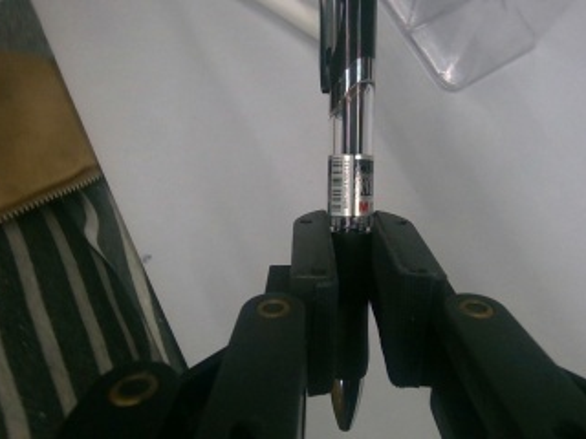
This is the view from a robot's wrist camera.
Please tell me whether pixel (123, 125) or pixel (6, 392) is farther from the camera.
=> pixel (123, 125)
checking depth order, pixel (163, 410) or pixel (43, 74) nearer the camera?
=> pixel (163, 410)
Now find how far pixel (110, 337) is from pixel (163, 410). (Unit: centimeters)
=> 21.3
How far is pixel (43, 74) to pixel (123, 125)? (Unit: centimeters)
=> 10.7
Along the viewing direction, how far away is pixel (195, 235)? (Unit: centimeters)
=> 21.2
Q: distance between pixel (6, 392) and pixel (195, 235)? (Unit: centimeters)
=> 11.2
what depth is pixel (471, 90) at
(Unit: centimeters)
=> 20.8
